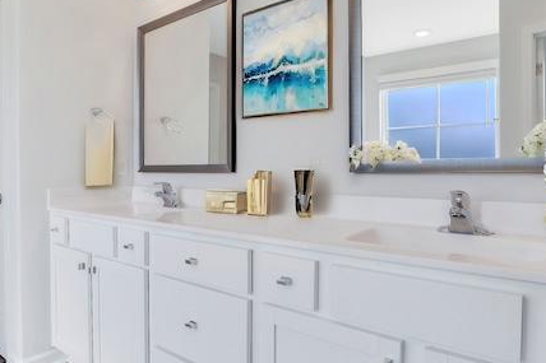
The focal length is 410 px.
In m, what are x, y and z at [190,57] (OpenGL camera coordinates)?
(-0.45, 0.67, -2.16)

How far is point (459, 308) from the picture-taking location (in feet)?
3.09

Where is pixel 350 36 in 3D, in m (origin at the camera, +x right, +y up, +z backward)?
(0.30, 0.57, -1.62)

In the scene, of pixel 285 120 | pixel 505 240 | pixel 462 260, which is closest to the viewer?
pixel 462 260

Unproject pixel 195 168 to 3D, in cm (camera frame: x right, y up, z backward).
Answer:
(-42, 7, -213)

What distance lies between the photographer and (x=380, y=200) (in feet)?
5.15

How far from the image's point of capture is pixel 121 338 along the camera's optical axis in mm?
1725

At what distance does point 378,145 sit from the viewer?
1.57m

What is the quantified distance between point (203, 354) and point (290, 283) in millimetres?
479

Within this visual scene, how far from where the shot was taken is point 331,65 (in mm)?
1687

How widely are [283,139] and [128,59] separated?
1.30 metres

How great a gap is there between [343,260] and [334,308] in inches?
5.3

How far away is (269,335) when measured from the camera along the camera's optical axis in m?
1.25

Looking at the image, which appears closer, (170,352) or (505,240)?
(505,240)

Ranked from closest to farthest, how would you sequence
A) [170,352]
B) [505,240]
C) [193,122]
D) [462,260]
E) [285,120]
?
[462,260], [505,240], [170,352], [285,120], [193,122]

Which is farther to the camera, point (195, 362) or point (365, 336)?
point (195, 362)

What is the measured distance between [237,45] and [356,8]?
2.06 feet

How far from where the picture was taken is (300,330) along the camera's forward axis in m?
1.18

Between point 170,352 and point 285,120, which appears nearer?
point 170,352

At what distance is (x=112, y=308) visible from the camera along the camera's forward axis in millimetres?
1761

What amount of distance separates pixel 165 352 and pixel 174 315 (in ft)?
0.56

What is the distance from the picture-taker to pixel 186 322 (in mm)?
1456

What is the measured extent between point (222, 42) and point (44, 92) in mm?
992
